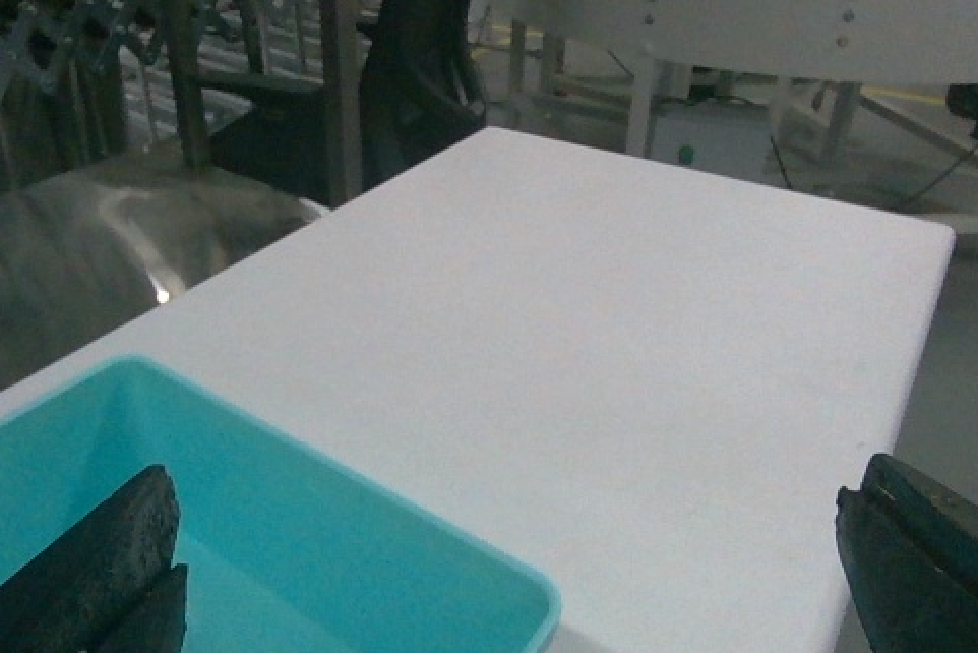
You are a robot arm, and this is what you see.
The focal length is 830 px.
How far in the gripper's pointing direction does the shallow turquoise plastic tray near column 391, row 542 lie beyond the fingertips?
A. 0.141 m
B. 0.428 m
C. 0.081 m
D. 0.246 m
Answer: A.
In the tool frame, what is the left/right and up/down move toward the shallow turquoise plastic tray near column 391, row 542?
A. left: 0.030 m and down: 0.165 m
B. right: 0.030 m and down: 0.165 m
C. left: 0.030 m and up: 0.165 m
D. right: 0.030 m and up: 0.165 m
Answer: A.
